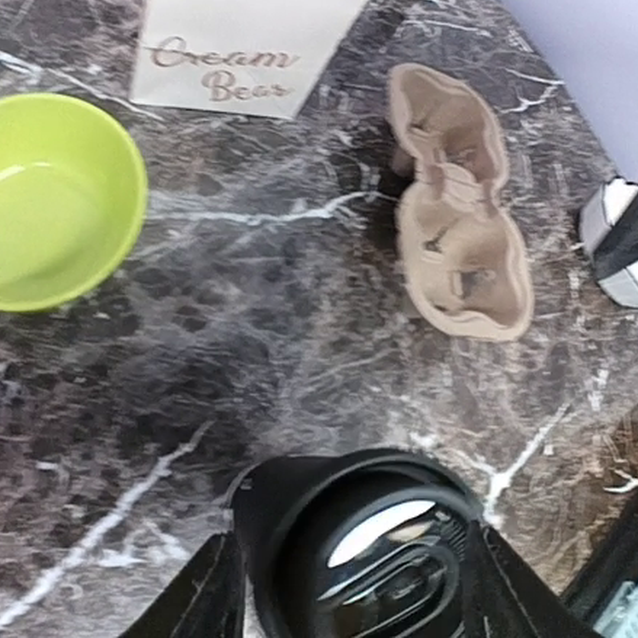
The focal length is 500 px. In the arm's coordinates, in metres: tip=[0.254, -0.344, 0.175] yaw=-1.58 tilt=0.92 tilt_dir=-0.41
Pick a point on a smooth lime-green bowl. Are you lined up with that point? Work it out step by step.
Smooth lime-green bowl: pixel (29, 194)
Where the gripper would land if lowered vertically: (204, 516)
Gap right in the picture ≈ -0.113 m
Gap up in the picture ≈ 0.151 m
Picture right, in the arm's axes = (cos(yaw), sin(yaw)) = (cos(-1.58), sin(-1.58)) = (-0.009, -1.000)
Picture up, in the arm's axes = (-sin(yaw), cos(yaw)) = (1.000, -0.009)
Move = gap right × picture right + gap up × picture up = -0.113 × (-0.009, -1.000) + 0.151 × (1.000, -0.009) = (0.152, 0.112) m
Target = tip + move = (0.254, -0.344) + (0.152, 0.112) = (0.406, -0.232) m
Length of the move = √(0.152² + 0.112²) = 0.189 m
Lined up (within 0.02 m)? 0.189 ≥ 0.02, so no
